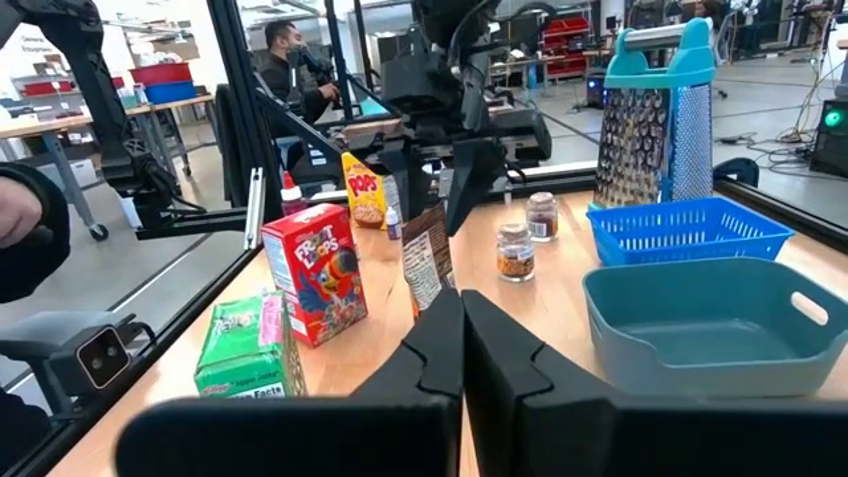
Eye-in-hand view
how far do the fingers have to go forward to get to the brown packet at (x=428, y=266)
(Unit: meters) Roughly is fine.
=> 0.24 m
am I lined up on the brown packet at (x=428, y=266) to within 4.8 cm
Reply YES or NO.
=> NO
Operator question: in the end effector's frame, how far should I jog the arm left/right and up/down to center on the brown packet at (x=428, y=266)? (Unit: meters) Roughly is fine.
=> left: 0.01 m and down: 0.10 m
